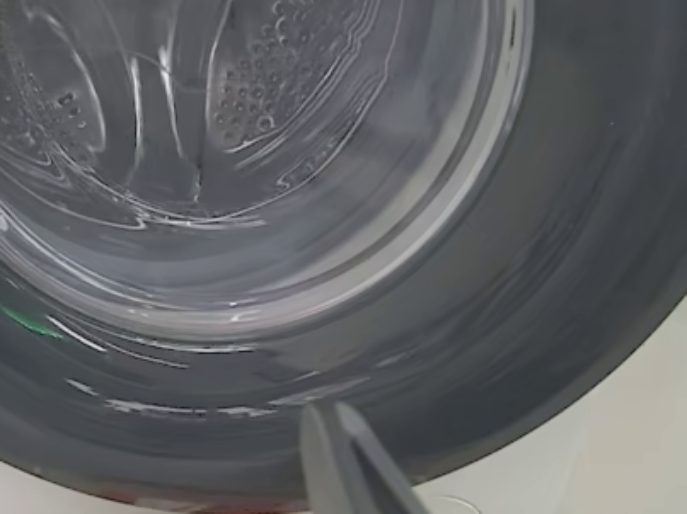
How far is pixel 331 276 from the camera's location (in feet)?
1.546

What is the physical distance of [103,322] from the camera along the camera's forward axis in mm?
460

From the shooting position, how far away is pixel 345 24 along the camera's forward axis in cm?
45.5

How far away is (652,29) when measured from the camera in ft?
1.187

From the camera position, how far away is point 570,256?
399 mm

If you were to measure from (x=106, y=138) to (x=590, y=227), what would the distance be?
25.4 cm

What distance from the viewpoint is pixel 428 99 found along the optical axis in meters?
0.450

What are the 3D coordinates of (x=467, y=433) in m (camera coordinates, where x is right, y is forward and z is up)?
(0.058, 0.427, -0.087)

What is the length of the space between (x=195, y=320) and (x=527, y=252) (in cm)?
18.1

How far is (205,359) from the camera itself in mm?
461

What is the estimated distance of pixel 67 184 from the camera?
467 mm

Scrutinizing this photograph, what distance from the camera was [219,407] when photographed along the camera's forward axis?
46.3cm

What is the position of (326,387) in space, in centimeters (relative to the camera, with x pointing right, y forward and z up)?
(-1.0, 44.8, -7.0)

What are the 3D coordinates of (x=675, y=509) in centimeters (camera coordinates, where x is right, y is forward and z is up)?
(30.1, 85.4, -23.8)

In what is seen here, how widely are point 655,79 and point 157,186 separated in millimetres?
258
